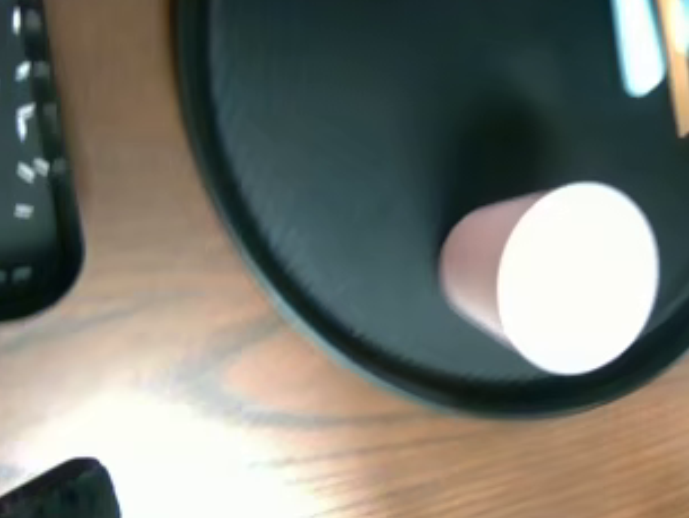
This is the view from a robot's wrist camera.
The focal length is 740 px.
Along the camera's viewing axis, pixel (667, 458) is 422 mm out.
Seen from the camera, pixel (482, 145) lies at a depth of 367 mm.
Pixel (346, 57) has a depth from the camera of 343 mm.
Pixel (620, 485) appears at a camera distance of 413 mm.
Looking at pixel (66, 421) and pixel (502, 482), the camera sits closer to pixel (66, 421).
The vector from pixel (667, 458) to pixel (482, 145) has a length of 224 mm.
